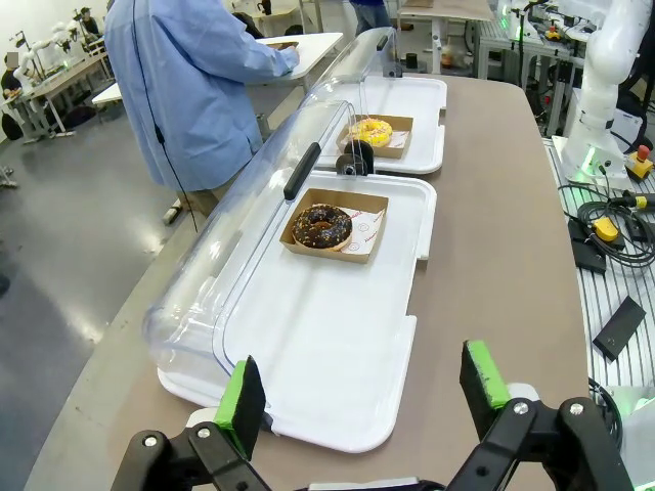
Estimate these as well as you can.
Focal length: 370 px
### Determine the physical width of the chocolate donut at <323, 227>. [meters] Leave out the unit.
0.090

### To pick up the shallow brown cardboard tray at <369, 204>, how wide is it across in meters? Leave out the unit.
0.145

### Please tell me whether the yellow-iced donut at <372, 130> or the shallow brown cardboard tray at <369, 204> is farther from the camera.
yellow-iced donut

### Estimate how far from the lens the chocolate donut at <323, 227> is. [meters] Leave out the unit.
0.563

